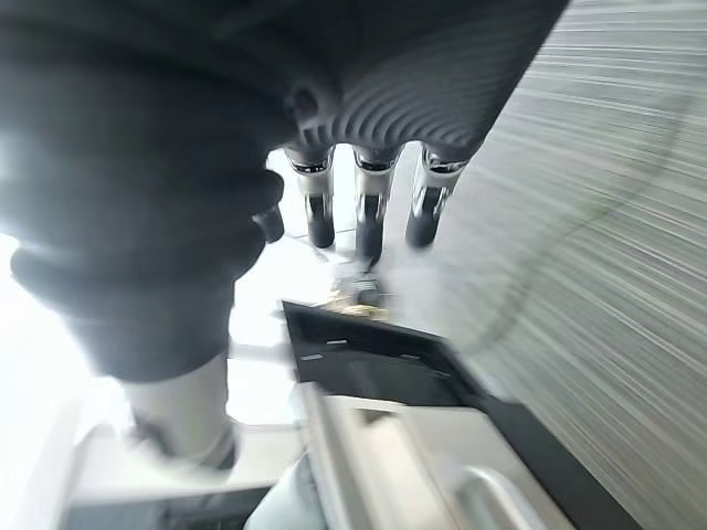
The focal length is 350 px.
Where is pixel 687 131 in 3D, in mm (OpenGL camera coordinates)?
(544, 235, -532)

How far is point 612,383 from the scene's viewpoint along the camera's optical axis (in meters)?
0.552

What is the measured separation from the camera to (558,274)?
0.651 meters

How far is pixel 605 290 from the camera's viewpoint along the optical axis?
0.583m

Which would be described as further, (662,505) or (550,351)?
(550,351)

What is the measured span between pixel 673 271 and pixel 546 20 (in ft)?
2.132

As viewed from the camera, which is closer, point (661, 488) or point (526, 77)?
point (661, 488)

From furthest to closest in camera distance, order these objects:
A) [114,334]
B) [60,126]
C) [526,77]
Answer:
[526,77] → [114,334] → [60,126]

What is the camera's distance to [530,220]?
0.712m

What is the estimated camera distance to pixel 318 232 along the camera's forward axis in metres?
0.169

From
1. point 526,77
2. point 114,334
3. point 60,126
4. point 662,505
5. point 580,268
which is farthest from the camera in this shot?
point 526,77

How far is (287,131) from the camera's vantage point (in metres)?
0.058

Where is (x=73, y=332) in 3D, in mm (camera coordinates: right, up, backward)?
(-81, -15, -106)

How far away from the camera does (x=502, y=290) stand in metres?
0.735

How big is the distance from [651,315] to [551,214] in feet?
0.805

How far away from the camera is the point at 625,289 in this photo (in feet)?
1.842

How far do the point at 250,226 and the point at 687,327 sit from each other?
671 millimetres

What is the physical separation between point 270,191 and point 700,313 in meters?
0.671

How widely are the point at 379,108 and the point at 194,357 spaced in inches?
4.33

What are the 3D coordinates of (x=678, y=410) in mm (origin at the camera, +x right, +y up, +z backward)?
(477, -179, -482)

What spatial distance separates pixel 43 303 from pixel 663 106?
2.712ft

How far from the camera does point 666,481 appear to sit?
1.565ft

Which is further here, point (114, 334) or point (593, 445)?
point (593, 445)
